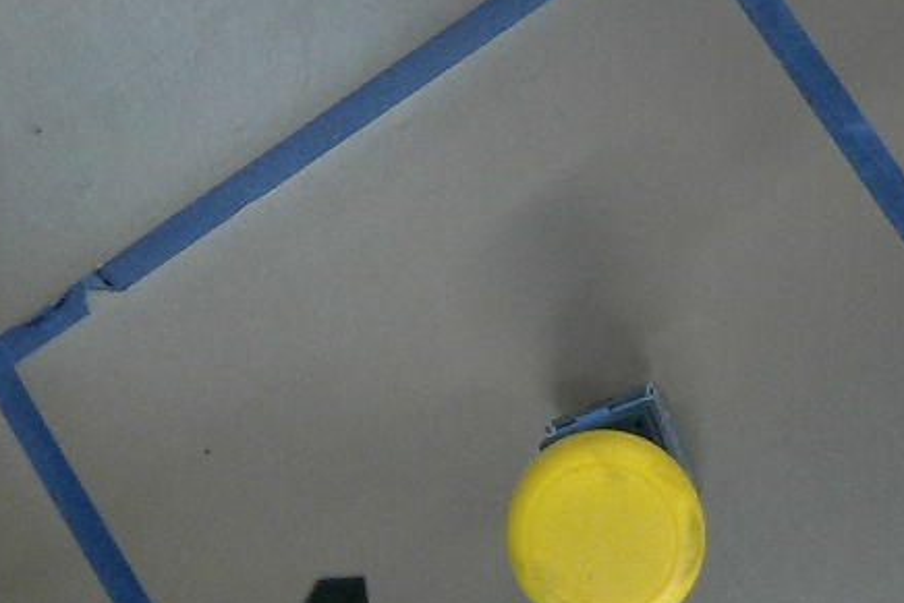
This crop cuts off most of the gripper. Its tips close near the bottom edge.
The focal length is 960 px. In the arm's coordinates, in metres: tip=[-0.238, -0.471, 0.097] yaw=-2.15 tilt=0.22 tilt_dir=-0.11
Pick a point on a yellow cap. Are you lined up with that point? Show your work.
Yellow cap: pixel (608, 533)
Where the gripper would land: (660, 554)
Offset right in the image ~ -0.011 m
Offset up in the image ~ 0.004 m
Image right, in the arm's axes = (cos(yaw), sin(yaw)) = (cos(-2.15), sin(-2.15)) = (-0.547, -0.837)
Image up, in the arm's axes = (-sin(yaw), cos(yaw)) = (0.837, -0.547)
Move = offset right * image right + offset up * image up = -0.011 * (-0.547, -0.837) + 0.004 * (0.837, -0.547) = (0.009, 0.007) m
Goal = tip + move = (-0.238, -0.471) + (0.009, 0.007) = (-0.229, -0.464) m
Length of the move = sqrt(0.009**2 + 0.007**2) = 0.011 m
Lined up (within 0.02 m)? 0.011 < 0.02, so yes
